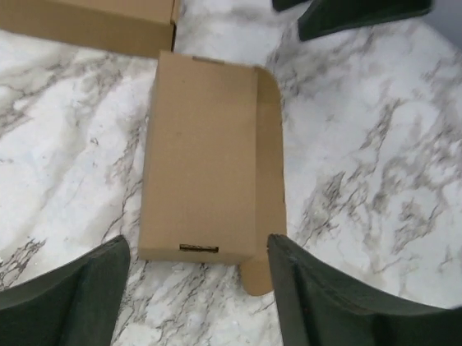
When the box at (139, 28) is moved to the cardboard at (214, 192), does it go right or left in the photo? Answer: right
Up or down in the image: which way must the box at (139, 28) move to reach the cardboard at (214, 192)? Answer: down
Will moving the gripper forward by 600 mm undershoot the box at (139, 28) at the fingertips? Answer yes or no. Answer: no
